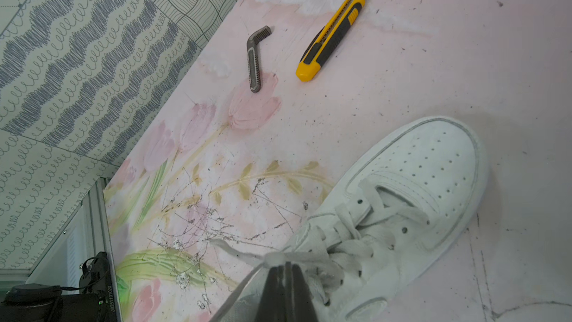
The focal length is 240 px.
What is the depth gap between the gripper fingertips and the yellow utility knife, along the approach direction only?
11.3 inches
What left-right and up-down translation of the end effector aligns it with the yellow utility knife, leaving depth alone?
2.3 inches to the right / 2.3 inches up
